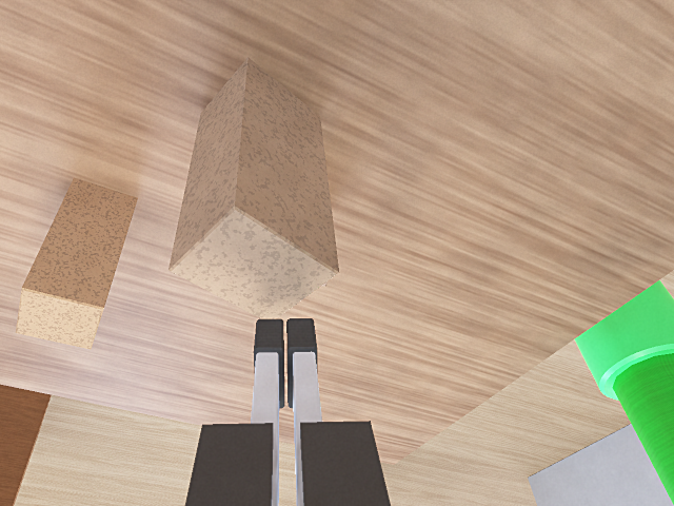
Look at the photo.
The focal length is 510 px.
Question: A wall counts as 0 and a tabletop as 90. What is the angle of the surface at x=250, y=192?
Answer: about 0 deg

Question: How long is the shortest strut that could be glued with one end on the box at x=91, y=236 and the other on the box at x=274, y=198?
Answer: about 0.073 m

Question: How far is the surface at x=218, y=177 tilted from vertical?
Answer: about 0 deg

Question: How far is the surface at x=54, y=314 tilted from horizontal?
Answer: about 0 deg

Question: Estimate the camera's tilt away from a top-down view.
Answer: about 45 deg

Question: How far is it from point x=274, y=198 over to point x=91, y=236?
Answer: about 0.136 m

